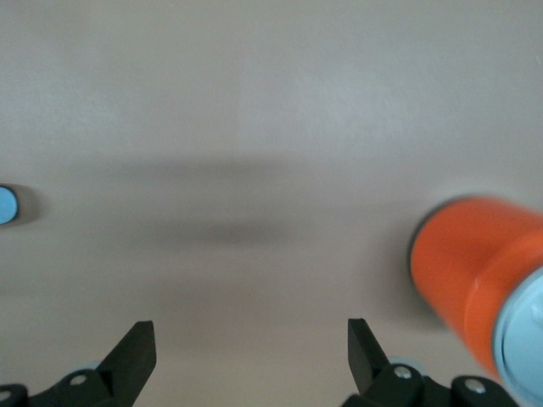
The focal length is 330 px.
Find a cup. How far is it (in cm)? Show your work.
Position in the image: (6, 204)
Opposite edges: (9, 187), (9, 222)
Span in the image = 222 − 187 = 35 px
True span ≈ 5.4 cm
Distance from the camera = focal length × true span ÷ span in the image = 330 × 5.4 ÷ 35 = 50.9 cm
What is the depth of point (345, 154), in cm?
46.1
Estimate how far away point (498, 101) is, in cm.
43.0
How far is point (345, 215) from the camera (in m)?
0.48
